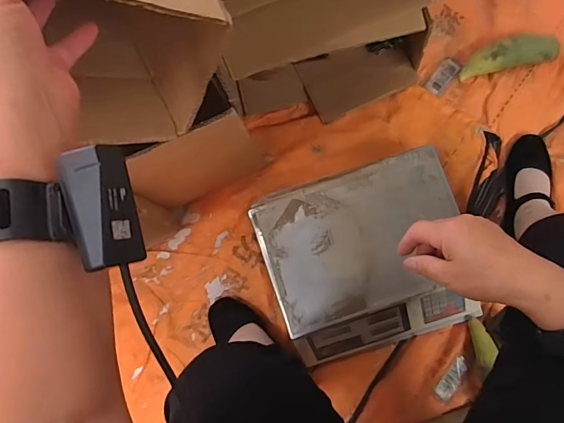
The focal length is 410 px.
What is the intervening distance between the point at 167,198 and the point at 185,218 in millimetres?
51

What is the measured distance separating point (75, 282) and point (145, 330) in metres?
0.05

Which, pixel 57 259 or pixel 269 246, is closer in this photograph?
pixel 57 259

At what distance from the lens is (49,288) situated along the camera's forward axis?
0.26 metres

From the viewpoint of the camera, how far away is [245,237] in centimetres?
82.3

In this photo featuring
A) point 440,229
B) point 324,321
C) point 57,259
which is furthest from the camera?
point 324,321

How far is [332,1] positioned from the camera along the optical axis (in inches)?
27.24

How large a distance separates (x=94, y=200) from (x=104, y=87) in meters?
0.35

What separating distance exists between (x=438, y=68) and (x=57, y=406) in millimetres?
827

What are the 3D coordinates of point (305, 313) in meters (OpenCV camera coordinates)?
(0.042, 0.168, 0.670)

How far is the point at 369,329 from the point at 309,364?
129 millimetres

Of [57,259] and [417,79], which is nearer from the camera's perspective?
[57,259]

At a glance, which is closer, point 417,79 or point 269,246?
point 269,246

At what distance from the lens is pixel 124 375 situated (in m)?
0.82

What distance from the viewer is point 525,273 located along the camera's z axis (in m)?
0.30

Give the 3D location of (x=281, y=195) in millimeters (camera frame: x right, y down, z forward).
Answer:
(4, -25, 718)

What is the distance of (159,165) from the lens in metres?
0.82

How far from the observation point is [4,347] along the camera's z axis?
0.24 metres

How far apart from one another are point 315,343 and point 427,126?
18.57 inches

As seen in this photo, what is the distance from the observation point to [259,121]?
0.87 m

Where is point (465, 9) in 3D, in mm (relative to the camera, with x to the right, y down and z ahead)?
(375, -408, 819)

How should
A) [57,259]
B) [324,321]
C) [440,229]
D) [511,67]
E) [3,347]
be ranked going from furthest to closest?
1. [511,67]
2. [324,321]
3. [440,229]
4. [57,259]
5. [3,347]

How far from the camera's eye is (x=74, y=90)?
1.055 ft
